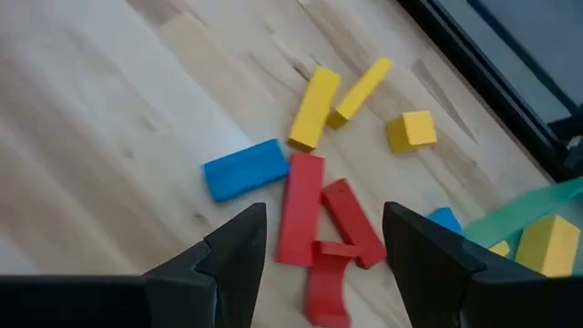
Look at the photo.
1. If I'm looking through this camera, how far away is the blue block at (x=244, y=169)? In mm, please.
221
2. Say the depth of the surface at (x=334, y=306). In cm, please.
22.9
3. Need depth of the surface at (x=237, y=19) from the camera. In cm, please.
27.4
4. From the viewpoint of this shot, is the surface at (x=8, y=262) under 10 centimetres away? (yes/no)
no
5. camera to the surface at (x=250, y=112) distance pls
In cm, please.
26.0
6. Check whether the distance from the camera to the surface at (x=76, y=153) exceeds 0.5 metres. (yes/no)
no
